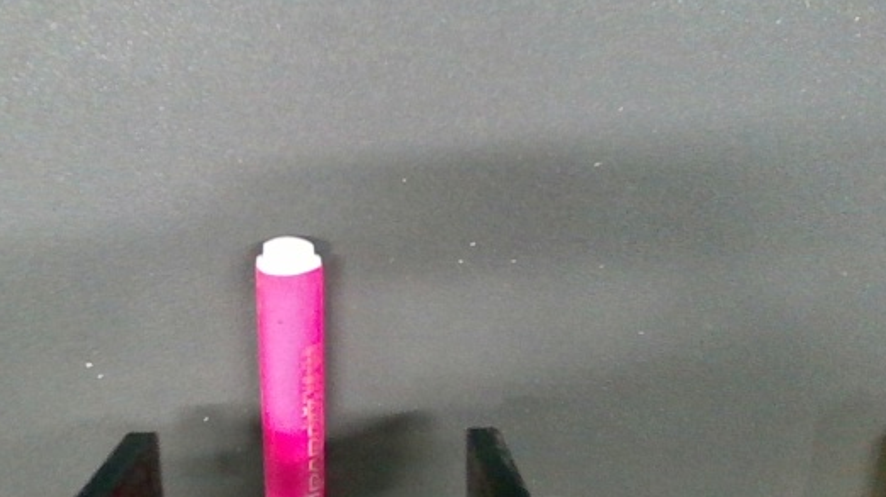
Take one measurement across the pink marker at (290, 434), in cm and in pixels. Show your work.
True size ≈ 1.5 cm
Edge pixels: (261, 435), (324, 434)
Size in the image = √((324 − 261)² + (435 − 434)²) = 63 px
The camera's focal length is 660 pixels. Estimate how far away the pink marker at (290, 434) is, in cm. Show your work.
Distance = focal length × true size / size in the image = 660 × 1.5 / 63 = 15.7 cm
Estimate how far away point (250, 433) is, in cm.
17.2
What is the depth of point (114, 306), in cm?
16.3
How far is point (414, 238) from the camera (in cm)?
16.0
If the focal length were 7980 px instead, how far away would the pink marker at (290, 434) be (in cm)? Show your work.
Distance = focal length × true size / size in the image = 7980 × 1.5 / 63 = 190.0 cm
